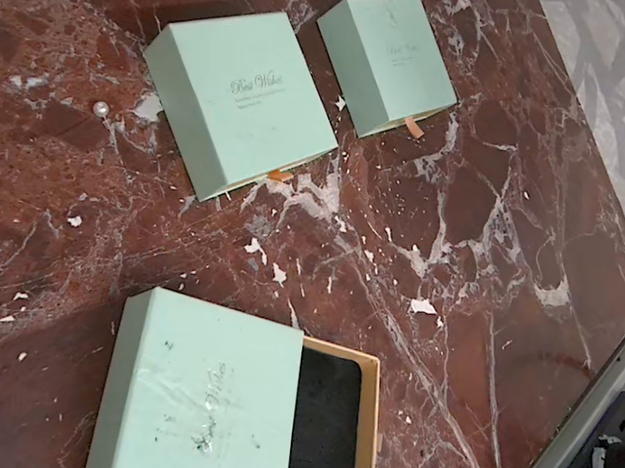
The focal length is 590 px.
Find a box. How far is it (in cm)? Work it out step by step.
Location: (228, 70)
Edges: (209, 19), (268, 172)
Apparent size = √((268 − 209)² + (172 − 19)²) = 164 px
Real size ≈ 9.2 cm
Depth = focal length × real size ÷ apparent size = 590 × 9.2 ÷ 164 = 33.1 cm
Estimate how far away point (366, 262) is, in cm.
42.7
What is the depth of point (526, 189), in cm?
59.6
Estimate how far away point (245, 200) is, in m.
0.373
